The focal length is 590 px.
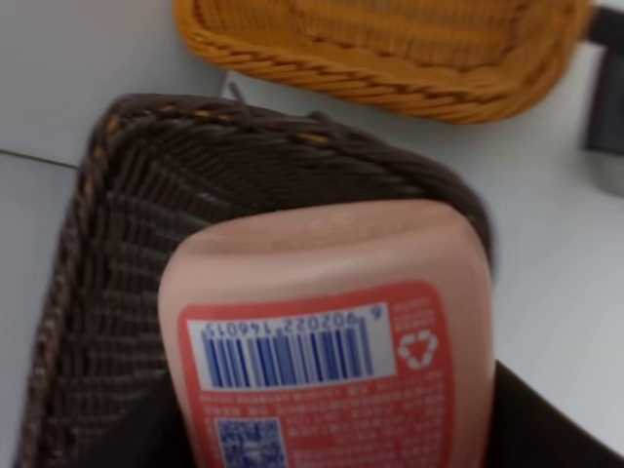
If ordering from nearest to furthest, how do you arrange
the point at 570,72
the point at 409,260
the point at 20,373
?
the point at 409,260, the point at 570,72, the point at 20,373

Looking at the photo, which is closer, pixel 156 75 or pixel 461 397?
pixel 461 397

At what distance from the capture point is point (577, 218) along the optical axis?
0.272 metres

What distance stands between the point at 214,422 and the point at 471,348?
42 millimetres

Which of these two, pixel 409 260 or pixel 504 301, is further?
pixel 504 301

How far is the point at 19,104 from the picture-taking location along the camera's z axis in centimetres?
29.2

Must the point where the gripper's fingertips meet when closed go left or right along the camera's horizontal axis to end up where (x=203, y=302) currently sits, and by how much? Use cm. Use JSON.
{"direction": "left", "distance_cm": 2.1}

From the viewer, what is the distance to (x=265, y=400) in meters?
0.091

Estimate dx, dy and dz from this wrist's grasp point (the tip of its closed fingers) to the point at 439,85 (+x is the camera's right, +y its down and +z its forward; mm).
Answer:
(45, -91, 113)

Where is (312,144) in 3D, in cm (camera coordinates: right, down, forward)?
(-0.2, -3.7, 23.2)

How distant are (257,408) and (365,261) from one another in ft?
0.092

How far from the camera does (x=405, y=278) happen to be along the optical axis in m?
0.087

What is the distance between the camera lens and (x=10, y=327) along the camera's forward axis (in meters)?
0.324

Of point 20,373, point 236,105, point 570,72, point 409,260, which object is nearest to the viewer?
point 409,260

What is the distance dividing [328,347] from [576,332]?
0.218 m

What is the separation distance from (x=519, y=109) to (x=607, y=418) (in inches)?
5.66

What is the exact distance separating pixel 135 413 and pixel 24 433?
0.231m

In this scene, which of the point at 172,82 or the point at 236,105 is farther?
the point at 172,82

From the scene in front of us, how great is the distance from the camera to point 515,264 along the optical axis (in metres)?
0.284

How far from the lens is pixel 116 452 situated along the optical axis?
0.086 metres

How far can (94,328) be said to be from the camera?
0.296 metres

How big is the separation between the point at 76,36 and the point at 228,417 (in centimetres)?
27.0

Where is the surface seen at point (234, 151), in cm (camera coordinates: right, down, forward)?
(-3.8, -3.9, 27.0)

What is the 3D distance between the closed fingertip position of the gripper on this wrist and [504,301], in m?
0.184

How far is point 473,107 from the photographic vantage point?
231 millimetres

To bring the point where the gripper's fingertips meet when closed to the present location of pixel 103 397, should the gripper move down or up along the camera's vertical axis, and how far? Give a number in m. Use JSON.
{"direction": "down", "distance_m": 0.053}

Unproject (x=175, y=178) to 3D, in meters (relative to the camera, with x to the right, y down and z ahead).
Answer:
(-0.072, -0.030, 0.299)
